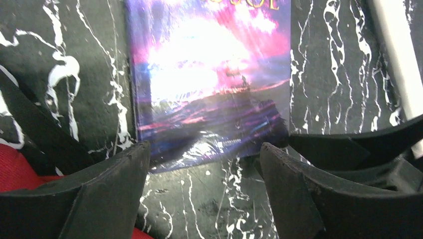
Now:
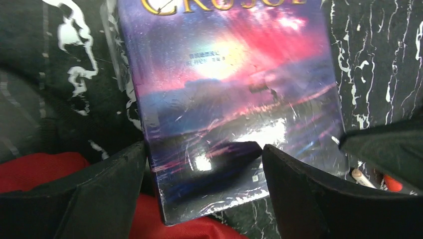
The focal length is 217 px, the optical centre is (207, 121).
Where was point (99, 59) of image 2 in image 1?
[28, 132]
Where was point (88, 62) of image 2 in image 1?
[13, 134]
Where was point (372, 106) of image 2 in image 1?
hidden
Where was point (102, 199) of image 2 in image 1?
on the gripper
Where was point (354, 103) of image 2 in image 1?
hidden
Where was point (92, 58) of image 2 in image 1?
[19, 130]
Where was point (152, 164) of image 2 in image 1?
moved
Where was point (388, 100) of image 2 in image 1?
hidden
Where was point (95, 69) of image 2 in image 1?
[20, 142]
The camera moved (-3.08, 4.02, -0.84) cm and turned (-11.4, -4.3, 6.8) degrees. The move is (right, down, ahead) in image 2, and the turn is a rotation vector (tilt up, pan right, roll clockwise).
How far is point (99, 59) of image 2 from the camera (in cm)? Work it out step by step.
Same point in image 1: (28, 132)
Lens distortion: small
Without the rotation = (28, 132) rotated by (11.4, 4.3, -6.8) degrees = (54, 108)
Parallax in y = 108 - 59 = 49 px
Pixels from centre = 108 - 121 = -13 px
Depth = (focal length * move down - pixels from centre * move ahead) / parallax = (217 * 4.02 - (-13) * (-0.84)) / 49 = (872.34 - 10.92) / 49 = 861.42 / 49 = 17.6 cm
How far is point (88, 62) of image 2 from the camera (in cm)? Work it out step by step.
Same point in image 1: (13, 134)
Lens distortion: small
Without the rotation = (13, 134) rotated by (11.4, 4.3, -6.8) degrees = (41, 112)
Parallax in y = 112 - 62 = 50 px
Pixels from centre = 112 - 121 = -9 px
Depth = (focal length * move down - pixels from centre * move ahead) / parallax = (217 * 4.02 - (-9) * (-0.84)) / 50 = (872.34 - 7.56) / 50 = 864.78 / 50 = 17.3 cm
